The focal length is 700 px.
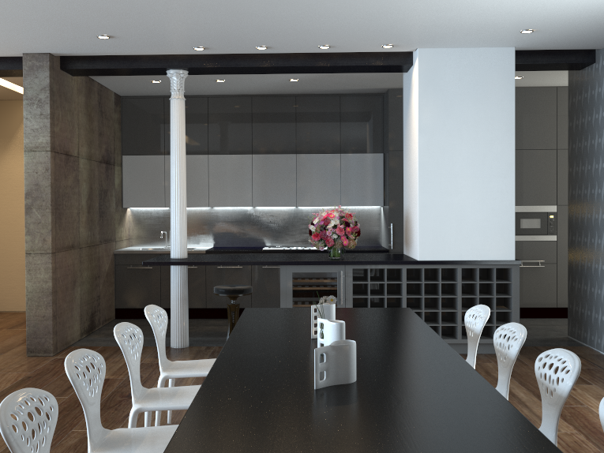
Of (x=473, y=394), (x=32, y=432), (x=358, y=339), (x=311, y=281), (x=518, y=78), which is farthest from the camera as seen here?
(x=518, y=78)

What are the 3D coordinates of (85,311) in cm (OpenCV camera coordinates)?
(-246, 97, 791)

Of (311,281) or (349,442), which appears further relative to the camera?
(311,281)

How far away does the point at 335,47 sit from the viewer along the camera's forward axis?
6729 millimetres

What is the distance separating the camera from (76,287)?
758 cm

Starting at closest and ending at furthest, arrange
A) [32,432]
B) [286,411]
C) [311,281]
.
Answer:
[286,411] → [32,432] → [311,281]

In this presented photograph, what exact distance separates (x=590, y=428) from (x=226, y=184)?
19.6 ft

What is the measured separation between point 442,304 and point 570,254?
5.56 ft

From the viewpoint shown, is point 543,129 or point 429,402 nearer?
point 429,402

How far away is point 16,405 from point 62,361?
462 cm

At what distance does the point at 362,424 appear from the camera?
238 cm

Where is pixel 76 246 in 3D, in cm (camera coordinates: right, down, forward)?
(-247, 22, 759)

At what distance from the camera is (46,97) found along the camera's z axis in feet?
22.3

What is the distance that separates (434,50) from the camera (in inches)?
268

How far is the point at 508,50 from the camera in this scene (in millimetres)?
6802

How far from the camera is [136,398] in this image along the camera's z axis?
3712mm

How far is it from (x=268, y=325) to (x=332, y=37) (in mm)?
3082

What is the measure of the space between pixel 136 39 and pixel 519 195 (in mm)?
5297

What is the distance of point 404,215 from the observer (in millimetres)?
7749

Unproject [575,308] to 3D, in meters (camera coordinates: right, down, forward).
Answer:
(2.95, 0.88, 7.68)

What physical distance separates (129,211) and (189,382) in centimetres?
456

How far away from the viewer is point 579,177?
24.7ft
